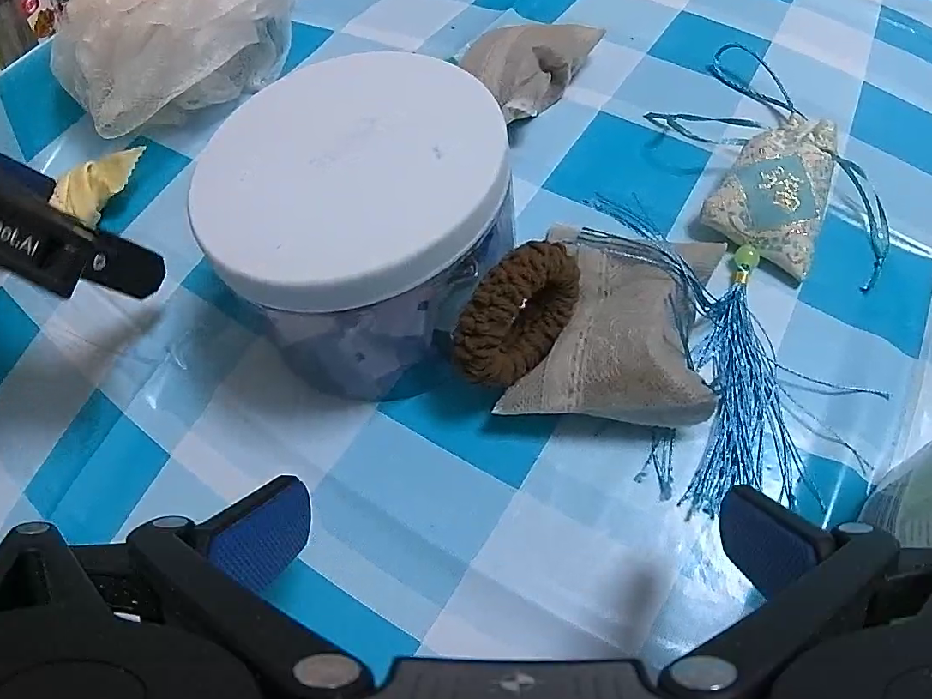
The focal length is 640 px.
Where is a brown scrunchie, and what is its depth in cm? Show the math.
Location: (522, 290)
Endpoints: (472, 381), (562, 245)
Span in pixels = sqrt((562 - 472)^2 + (381 - 245)^2) = 163 px
Real span ≈ 4.8 cm
Distance from the camera = focal length * real span / span in pixels = 640 * 4.8 / 163 = 18.8 cm
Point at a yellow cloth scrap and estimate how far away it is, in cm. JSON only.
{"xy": [84, 189], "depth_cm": 22.4}
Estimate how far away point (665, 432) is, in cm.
19.9
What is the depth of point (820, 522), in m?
0.18
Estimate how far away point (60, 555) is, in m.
0.07
